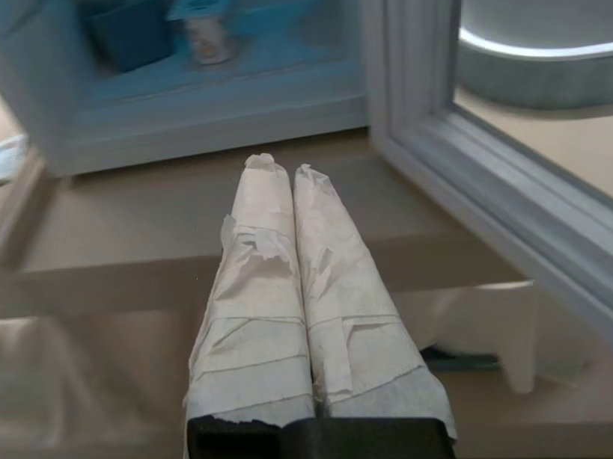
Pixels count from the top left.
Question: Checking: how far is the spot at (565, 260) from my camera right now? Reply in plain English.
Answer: The spot at (565, 260) sits 31.9 cm from the camera.

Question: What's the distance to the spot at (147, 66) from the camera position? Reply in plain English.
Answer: Relative to the camera, the spot at (147, 66) sits at a depth of 55.4 cm.

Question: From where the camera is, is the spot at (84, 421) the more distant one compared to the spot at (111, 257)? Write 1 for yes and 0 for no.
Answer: 1

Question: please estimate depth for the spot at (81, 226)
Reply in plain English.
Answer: Along the camera's viewing axis, the spot at (81, 226) is 47.7 cm out.

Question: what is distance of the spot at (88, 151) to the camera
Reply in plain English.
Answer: The spot at (88, 151) sits 48.9 cm from the camera.

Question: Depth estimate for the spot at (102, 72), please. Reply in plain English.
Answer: The distance from the camera to the spot at (102, 72) is 54.9 cm.

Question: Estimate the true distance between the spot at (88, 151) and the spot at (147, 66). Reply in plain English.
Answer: The vector from the spot at (88, 151) to the spot at (147, 66) has a length of 13.5 cm.

